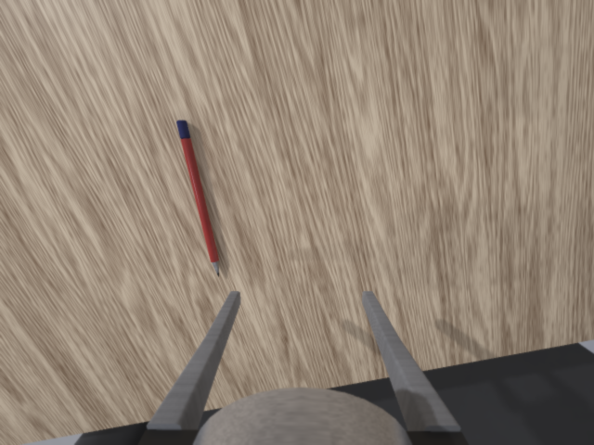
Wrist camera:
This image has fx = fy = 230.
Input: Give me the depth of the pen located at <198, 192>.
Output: 197 mm
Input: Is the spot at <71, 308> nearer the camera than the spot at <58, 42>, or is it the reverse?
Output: the spot at <58, 42>
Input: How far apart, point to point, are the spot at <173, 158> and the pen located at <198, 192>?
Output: 35 mm
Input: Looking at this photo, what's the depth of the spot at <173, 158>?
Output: 197 mm
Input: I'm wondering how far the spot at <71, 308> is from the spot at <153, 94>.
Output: 233 mm
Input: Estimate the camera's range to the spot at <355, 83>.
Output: 178 mm
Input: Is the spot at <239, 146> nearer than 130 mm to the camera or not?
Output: no
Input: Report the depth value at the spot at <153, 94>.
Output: 183 mm
